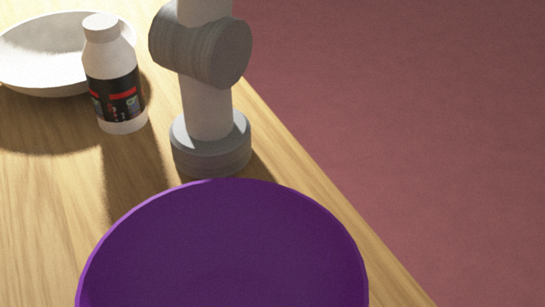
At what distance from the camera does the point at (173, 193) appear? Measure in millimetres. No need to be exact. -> Close to 401 mm.
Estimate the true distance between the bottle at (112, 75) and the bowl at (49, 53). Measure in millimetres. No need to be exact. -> Roughly 185 mm in a straight line.
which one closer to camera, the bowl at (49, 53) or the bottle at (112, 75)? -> It looks like the bottle is nearer.
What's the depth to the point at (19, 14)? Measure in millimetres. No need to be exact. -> I'd estimate 698 mm.
